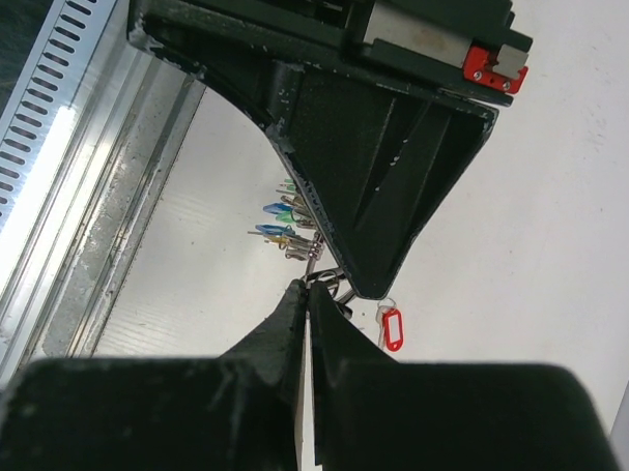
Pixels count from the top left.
pixel (x=363, y=312) depth estimate (cm) = 43
pixel (x=520, y=411)/pixel (x=249, y=113) farther from lens = pixel (x=249, y=113)
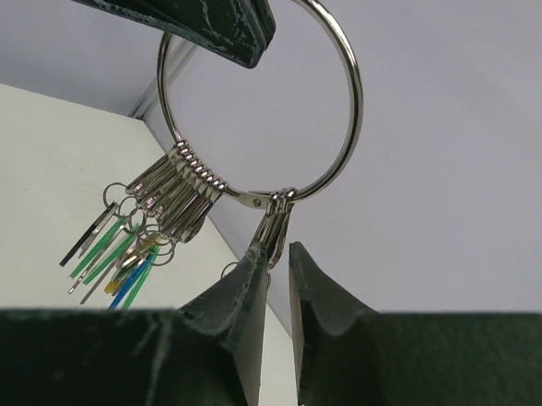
pixel (x=377, y=294) depth estimate (cm) = 64
pixel (x=183, y=361)/pixel (x=235, y=25) farther from lens = pixel (x=235, y=25)
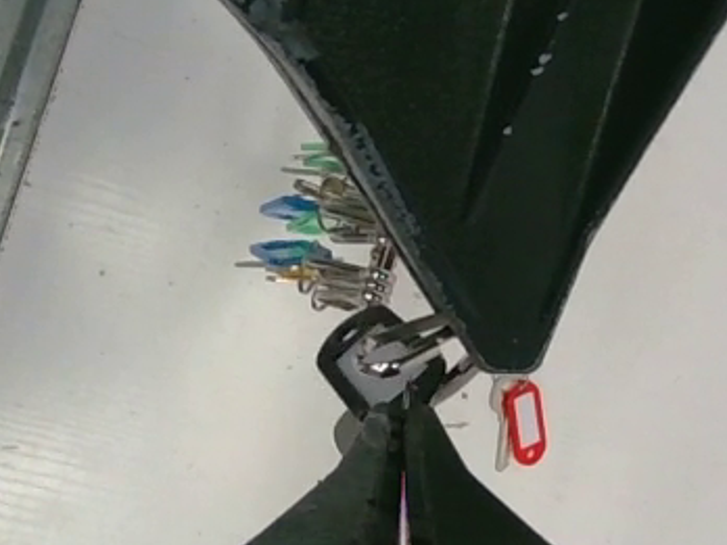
pixel (x=615, y=19) depth estimate (cm) = 12
pixel (x=558, y=232)/pixel (x=176, y=397) farther from lens = pixel (x=176, y=397)
